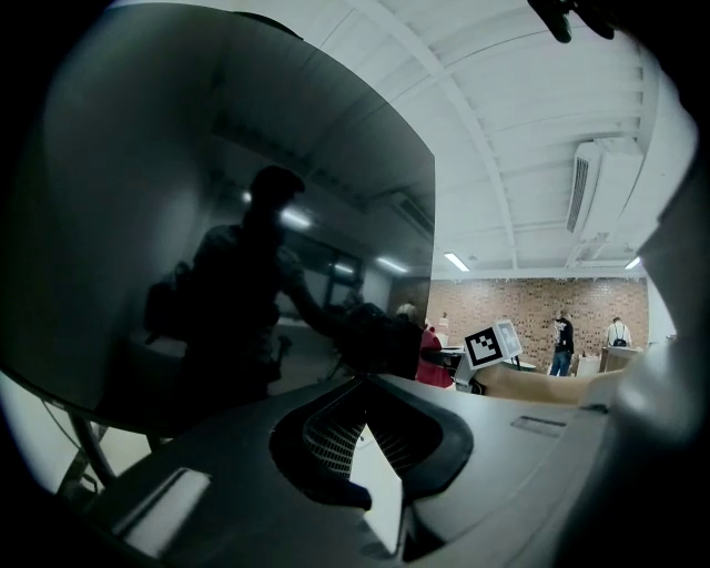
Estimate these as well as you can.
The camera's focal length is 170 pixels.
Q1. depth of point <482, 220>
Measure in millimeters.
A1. The estimated depth of point <482, 220> from the camera is 2188 millimeters.

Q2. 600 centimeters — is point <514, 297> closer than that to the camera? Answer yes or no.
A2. Yes.

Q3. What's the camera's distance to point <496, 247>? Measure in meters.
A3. The z-distance from the camera to point <496, 247> is 2.819 meters.

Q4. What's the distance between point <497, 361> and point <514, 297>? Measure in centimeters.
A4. The actual distance between point <497, 361> and point <514, 297> is close to 428.9 centimeters.

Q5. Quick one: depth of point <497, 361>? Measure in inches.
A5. The z-distance from the camera to point <497, 361> is 7.8 inches.

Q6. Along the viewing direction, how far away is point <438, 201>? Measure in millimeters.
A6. From the lens, point <438, 201> is about 2108 millimeters away.

